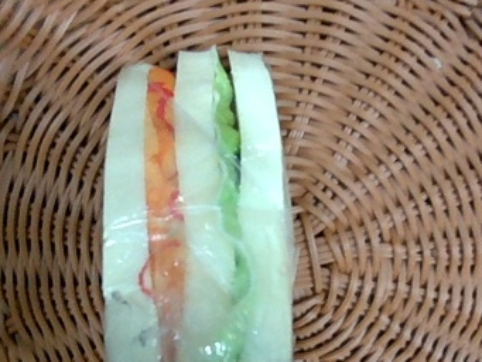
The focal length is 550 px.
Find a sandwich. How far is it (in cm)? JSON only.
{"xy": [195, 272], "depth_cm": 12.5}
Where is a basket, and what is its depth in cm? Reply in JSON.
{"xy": [478, 201], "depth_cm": 19.8}
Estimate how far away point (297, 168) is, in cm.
20.0
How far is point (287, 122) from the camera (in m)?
0.199
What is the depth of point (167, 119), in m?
0.144
